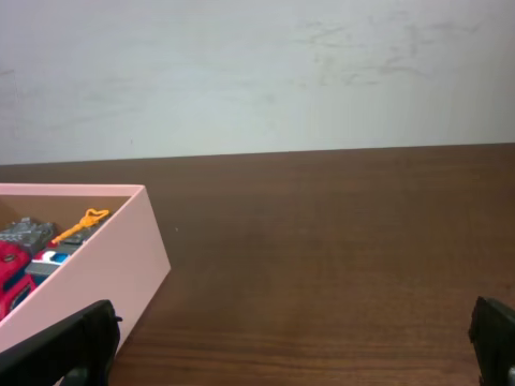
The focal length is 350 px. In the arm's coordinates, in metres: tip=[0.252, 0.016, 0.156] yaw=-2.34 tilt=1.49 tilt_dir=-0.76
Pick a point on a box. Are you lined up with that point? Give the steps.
Box: pixel (115, 269)
Where the gripper would land if lowered vertically: below the image
Gap right in the image ≈ -0.149 m
Gap up in the image ≈ 0.148 m
Image right, in the arm's axes = (cos(yaw), sin(yaw)) = (cos(-2.34), sin(-2.34)) = (-0.696, -0.718)
Image up, in the arm's axes = (-sin(yaw), cos(yaw)) = (0.718, -0.696)
Move = gap right * image right + gap up * image up = -0.149 * (-0.696, -0.718) + 0.148 * (0.718, -0.696) = (0.210, 0.004) m
Target = tip + move = (0.252, 0.016) + (0.210, 0.004) = (0.462, 0.020) m
Length of the move = sqrt(0.210^2 + 0.004^2) = 0.210 m
Lined up (within 0.02 m)? 0.210 >= 0.02, so no
